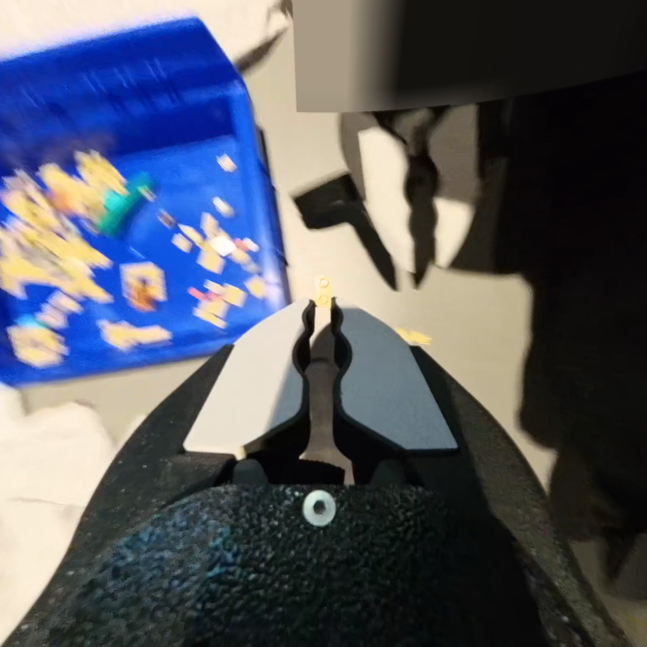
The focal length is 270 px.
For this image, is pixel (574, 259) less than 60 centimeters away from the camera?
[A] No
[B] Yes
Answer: B
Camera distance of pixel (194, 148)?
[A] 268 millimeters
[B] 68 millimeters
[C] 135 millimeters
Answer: A
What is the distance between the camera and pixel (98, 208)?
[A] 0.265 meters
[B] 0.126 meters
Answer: A
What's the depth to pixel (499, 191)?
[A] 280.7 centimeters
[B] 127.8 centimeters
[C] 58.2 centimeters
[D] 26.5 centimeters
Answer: D
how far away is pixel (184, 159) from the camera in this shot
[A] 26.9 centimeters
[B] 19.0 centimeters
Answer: A
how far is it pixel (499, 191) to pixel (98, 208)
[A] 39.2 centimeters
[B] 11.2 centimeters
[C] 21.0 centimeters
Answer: A
